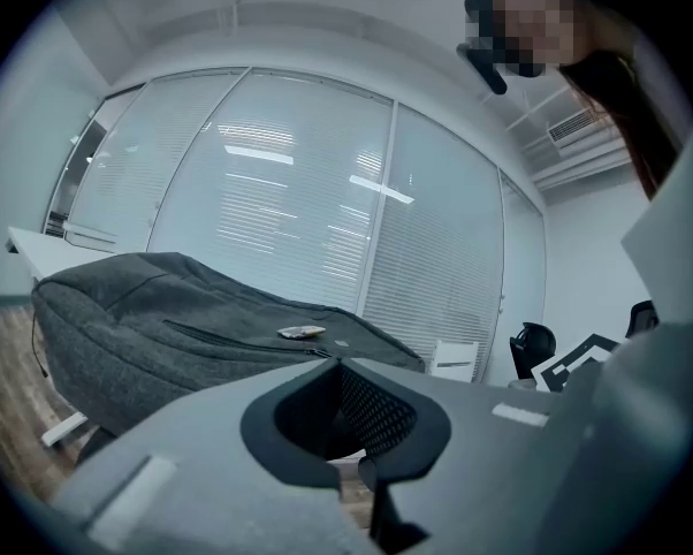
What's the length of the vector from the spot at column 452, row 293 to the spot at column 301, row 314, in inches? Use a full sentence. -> The direct distance between the spot at column 452, row 293 and the spot at column 301, row 314 works out to 38.0 in.
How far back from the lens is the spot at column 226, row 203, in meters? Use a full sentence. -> The distance between the lens and the spot at column 226, row 203 is 0.680 m.
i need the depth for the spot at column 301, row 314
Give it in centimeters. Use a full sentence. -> The estimated depth of the spot at column 301, row 314 from the camera is 35.1 cm.
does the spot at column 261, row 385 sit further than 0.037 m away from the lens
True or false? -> true
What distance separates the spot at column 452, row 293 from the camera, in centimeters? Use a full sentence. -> From the viewpoint of this photo, the spot at column 452, row 293 is 96.7 cm away.
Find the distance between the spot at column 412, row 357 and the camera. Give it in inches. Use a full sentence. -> The spot at column 412, row 357 has a depth from the camera of 9.1 in.
